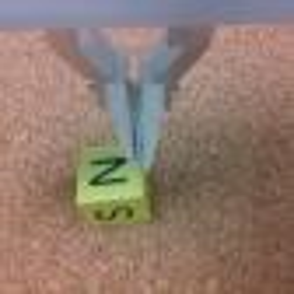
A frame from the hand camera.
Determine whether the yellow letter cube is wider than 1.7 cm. Yes
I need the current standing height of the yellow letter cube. 3.5 cm
